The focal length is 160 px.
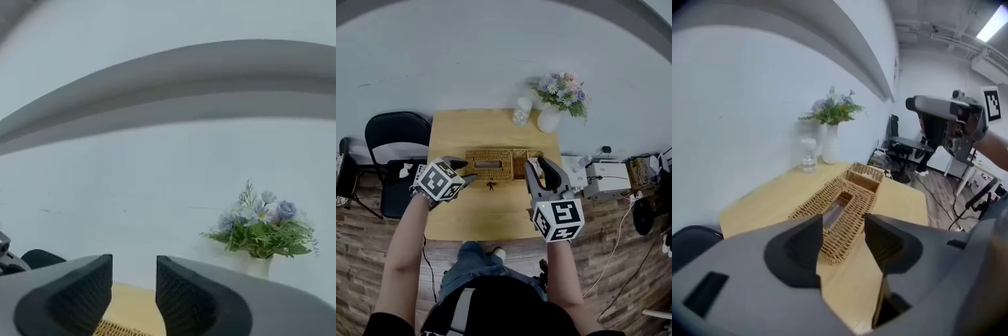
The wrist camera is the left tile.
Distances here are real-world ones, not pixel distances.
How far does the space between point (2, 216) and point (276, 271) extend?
148.2 cm

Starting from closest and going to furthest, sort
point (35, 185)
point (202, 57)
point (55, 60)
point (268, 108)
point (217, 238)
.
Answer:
point (217, 238)
point (202, 57)
point (268, 108)
point (55, 60)
point (35, 185)

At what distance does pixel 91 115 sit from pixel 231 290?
739 mm

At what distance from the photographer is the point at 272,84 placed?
49.5 cm

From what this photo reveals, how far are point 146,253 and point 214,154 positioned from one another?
1.271ft

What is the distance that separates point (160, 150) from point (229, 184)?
241mm

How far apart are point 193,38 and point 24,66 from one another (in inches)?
37.79

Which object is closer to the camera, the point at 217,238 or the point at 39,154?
the point at 217,238

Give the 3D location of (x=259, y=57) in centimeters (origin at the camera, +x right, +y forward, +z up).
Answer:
(28.2, 42.0, 32.7)

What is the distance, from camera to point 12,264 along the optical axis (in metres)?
0.147

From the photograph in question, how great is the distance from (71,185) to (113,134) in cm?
28.7

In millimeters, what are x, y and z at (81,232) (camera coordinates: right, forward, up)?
(-346, 560, -262)

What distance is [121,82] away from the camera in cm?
54.0

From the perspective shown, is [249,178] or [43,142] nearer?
[249,178]

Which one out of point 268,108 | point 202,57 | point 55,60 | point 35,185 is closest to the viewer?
point 202,57

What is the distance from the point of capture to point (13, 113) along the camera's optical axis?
58.3 cm

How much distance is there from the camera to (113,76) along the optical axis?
498 millimetres

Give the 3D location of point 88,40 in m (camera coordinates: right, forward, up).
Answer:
(-0.290, 0.506, 0.519)

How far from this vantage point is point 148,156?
0.550 meters

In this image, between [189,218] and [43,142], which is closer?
[189,218]

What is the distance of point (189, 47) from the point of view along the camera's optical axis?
401 mm

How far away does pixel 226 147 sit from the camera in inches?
19.66

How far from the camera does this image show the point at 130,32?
1.495ft
